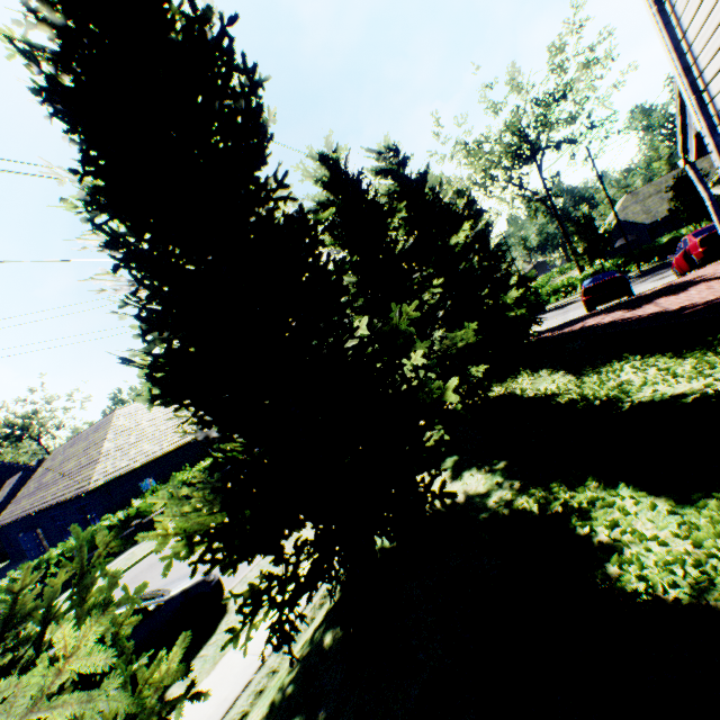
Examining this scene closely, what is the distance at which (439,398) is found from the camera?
5.82 m

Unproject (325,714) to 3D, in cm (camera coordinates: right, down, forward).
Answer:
(-41, 429, 435)

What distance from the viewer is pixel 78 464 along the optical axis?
25.1 meters

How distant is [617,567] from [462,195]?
25140 mm

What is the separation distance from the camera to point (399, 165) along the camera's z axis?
15.1 meters

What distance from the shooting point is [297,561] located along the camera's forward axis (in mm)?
5723

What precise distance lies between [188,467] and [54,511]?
1042 centimetres

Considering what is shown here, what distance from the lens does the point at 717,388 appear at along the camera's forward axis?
5242 mm

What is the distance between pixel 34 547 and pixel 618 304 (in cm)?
4044

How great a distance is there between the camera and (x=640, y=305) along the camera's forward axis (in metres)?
11.8

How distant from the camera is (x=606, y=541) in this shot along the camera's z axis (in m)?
4.05

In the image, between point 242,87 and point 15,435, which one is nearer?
point 242,87

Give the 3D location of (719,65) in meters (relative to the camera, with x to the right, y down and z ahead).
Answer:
(3.87, -3.17, 3.88)

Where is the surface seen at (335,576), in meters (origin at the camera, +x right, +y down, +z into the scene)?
(-0.37, 3.32, 5.52)

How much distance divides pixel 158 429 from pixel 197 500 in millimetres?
23007

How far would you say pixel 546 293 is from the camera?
38.5m

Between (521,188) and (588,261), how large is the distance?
1309cm

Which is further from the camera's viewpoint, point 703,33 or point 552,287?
point 552,287

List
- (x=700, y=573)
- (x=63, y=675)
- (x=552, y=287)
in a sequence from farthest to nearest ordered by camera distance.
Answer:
(x=552, y=287) > (x=700, y=573) > (x=63, y=675)

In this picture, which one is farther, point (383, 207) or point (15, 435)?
point (15, 435)

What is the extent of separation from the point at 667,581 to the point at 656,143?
321 ft

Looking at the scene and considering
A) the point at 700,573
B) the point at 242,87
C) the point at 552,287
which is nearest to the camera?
the point at 700,573

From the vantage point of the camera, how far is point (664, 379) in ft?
21.8
